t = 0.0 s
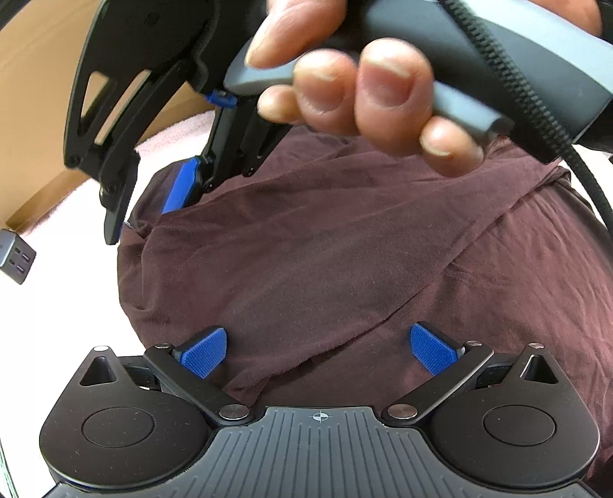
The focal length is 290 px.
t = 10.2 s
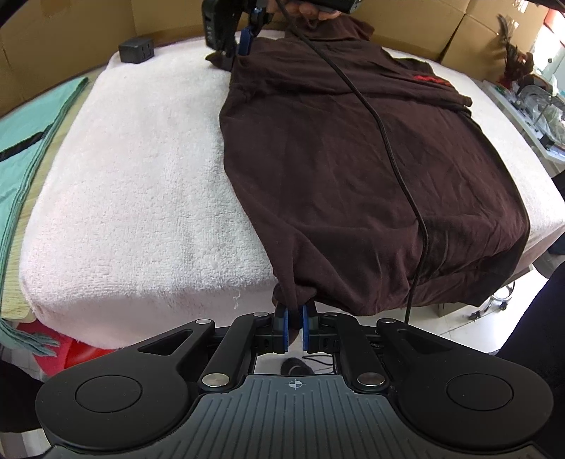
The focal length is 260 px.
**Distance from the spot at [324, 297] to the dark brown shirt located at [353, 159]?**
13.9 centimeters

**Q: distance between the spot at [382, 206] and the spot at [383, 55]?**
37.6 centimeters

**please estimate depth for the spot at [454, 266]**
22.9 centimeters

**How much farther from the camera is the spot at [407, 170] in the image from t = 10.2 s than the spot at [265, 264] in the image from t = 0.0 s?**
8.8 centimeters

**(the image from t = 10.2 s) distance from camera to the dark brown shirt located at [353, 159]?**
23.2 centimeters

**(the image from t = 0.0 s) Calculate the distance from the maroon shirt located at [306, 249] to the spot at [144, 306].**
10.2 centimeters

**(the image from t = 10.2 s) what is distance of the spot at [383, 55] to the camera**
38.5 centimeters

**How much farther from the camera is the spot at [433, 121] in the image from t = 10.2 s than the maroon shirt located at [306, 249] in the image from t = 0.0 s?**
15.2 centimeters

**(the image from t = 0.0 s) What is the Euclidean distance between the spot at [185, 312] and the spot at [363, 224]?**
11.3 centimeters

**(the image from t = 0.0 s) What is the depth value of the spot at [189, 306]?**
14.4 centimeters

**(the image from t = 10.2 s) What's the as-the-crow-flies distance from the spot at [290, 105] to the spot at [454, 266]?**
23.7 centimeters

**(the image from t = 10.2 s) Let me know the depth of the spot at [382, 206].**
20.7 centimeters

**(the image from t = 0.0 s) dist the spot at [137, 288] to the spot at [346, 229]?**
13.3 centimeters

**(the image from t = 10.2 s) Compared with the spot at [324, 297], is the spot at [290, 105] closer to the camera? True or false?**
false

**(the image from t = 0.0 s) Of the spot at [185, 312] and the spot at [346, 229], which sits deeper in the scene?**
the spot at [346, 229]

